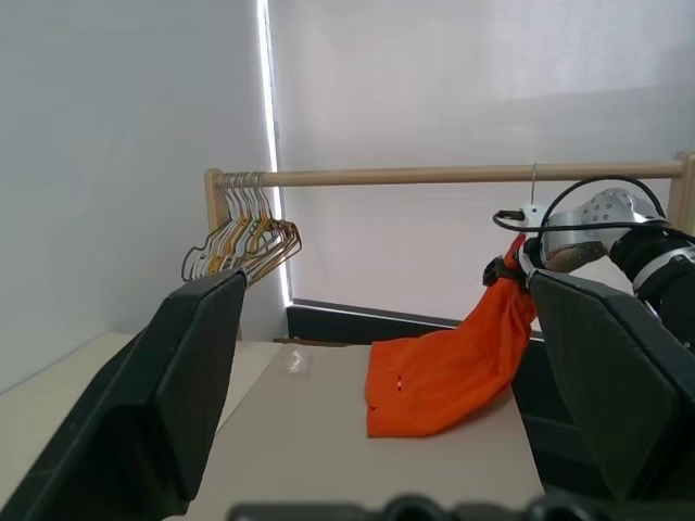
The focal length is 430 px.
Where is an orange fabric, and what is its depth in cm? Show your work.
Position in the image: (428, 380)
Endpoints: (367, 407), (529, 325)
Size in the image = √((529 - 367)² + (407 - 325)²) = 182 px
Actual size ≈ 24.8 cm
Distance = focal length × actual size / size in the image = 430 × 24.8 / 182 = 58.6 cm
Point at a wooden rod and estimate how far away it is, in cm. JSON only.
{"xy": [667, 168], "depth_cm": 57.0}
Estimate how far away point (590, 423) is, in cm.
8.0
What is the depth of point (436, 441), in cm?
52.1
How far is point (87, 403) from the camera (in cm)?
6.1
